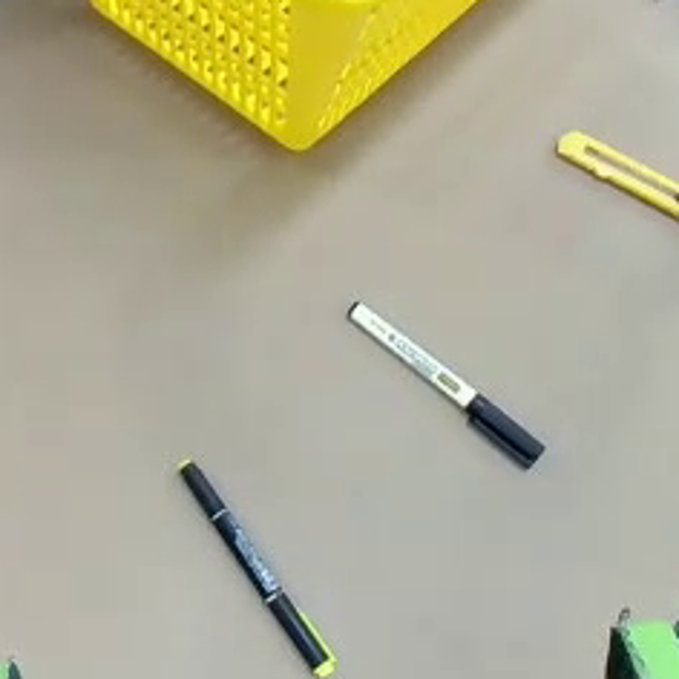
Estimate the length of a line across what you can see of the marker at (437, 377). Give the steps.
Real size ≈ 13.7 cm
Opposite edges: (351, 307), (536, 458)
Size in pixels = √((536 − 351)² + (458 − 307)²) = 239 px
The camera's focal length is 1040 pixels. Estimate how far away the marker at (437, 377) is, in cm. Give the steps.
Distance = focal length × real size ÷ size in pixels = 1040 × 13.7 ÷ 239 = 59.6 cm
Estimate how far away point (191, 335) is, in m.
0.589
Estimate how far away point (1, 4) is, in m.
0.688
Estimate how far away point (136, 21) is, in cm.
64.4
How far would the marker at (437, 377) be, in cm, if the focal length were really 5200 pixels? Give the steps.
Distance = focal length × real size ÷ size in pixels = 5200 × 13.7 ÷ 239 = 298.1 cm
